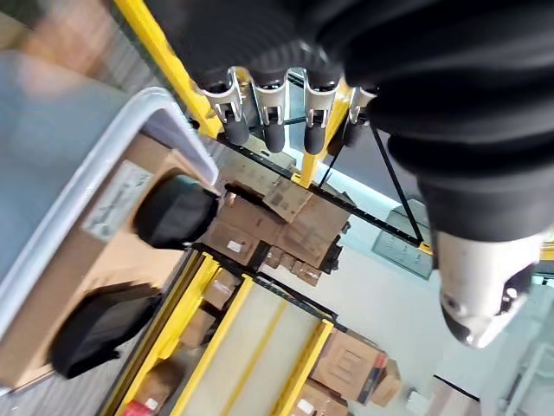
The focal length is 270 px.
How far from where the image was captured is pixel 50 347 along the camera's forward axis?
0.39 metres

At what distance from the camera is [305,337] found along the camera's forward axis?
7.456 feet

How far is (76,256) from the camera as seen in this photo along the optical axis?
15.67 inches

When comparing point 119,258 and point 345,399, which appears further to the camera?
point 345,399

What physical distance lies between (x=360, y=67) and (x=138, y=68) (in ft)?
3.84

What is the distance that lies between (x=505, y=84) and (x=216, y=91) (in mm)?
104

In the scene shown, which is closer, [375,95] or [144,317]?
[375,95]

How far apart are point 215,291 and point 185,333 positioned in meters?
0.38

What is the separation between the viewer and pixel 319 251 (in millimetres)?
2032

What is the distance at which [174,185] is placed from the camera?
0.44m

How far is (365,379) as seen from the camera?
2.02 metres

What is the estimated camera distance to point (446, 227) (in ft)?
0.32

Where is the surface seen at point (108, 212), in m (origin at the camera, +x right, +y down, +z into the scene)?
(-0.265, -0.017, 0.411)

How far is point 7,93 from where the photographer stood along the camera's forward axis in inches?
17.59

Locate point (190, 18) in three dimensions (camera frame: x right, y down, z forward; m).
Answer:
(-0.024, -0.054, 0.071)

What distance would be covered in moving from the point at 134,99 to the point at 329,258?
1901mm

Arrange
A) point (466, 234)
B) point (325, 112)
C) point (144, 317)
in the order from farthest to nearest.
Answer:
point (144, 317)
point (325, 112)
point (466, 234)

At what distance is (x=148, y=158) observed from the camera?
428 millimetres

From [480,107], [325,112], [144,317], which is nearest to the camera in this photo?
[480,107]

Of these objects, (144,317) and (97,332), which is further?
(144,317)

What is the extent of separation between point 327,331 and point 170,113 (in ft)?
6.20

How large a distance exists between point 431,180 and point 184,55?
81 mm

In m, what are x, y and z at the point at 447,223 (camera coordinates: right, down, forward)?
(0.056, 0.000, 0.092)
